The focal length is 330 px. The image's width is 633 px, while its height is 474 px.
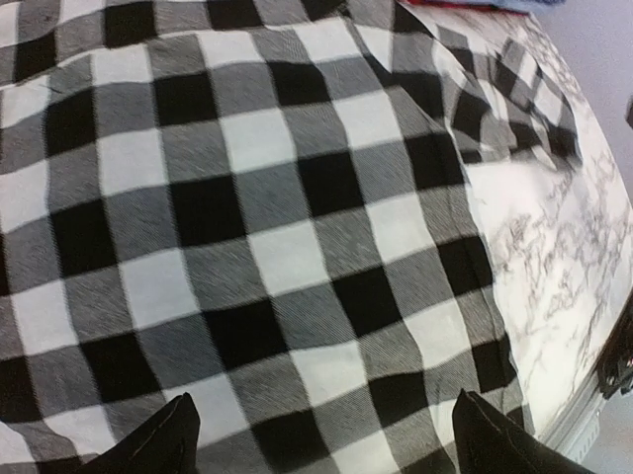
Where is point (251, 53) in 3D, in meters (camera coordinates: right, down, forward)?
(-0.051, -0.135, 0.208)

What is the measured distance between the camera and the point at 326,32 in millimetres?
233

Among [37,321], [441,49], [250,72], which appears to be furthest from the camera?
[441,49]

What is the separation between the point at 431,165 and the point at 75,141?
0.241 m

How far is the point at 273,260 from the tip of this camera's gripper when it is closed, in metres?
0.112

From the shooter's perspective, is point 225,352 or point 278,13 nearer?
point 225,352

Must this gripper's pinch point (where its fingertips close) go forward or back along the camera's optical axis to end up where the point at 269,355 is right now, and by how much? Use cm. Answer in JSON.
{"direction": "forward", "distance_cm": 9.3}

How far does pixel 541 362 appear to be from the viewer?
0.261 m

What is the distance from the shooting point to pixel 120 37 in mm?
173

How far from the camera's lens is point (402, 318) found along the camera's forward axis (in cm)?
21.2

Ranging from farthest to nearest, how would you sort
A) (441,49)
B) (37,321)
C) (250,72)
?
(441,49), (250,72), (37,321)

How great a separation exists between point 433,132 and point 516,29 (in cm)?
29.9

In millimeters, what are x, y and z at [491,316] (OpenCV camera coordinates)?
(127, 55, 225)

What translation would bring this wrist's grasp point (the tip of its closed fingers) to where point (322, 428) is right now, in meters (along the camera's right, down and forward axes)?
(-0.001, 0.064, 0.097)

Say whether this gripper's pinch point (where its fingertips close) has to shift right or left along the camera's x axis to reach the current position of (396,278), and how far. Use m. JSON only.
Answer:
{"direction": "right", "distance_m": 0.048}

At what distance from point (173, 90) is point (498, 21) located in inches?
15.65

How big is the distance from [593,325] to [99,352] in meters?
0.476

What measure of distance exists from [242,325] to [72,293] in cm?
10.6

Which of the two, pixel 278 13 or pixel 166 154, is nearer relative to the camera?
pixel 166 154

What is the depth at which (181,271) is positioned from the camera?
176 millimetres

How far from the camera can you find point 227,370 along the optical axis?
0.176 m

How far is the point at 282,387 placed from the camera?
18.6 cm

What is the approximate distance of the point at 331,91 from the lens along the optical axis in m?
0.224

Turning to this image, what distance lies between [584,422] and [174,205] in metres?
0.489

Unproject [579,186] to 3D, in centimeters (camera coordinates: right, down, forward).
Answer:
(31.1, -7.0, 31.9)

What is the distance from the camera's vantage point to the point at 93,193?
16.5cm
